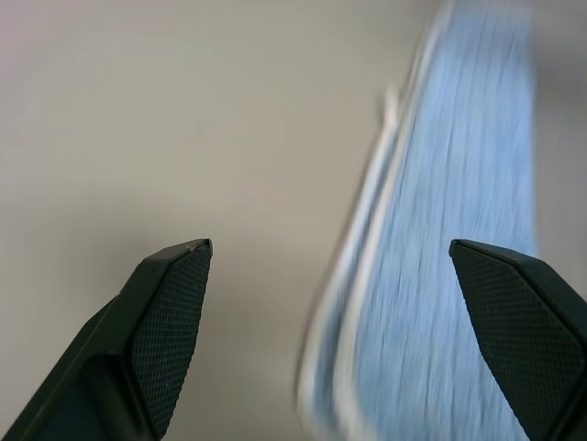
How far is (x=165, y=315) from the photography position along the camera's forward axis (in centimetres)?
7.1

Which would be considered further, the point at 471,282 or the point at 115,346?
the point at 471,282

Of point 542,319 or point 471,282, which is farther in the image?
point 471,282

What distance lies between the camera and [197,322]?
92mm

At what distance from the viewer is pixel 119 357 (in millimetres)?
57

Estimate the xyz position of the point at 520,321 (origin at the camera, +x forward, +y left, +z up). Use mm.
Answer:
(73, -46, -20)

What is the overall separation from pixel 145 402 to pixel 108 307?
1.8cm

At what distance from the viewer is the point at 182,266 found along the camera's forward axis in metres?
0.081

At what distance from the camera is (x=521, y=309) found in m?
0.072

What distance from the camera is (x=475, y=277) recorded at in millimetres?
92

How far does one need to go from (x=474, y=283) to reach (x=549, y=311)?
2.7 centimetres

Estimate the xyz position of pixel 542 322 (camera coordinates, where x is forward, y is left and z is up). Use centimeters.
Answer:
(6.6, -4.6, -1.9)

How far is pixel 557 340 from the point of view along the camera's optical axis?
63 mm

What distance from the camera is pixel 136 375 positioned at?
0.060m

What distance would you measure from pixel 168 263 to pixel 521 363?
0.246 feet
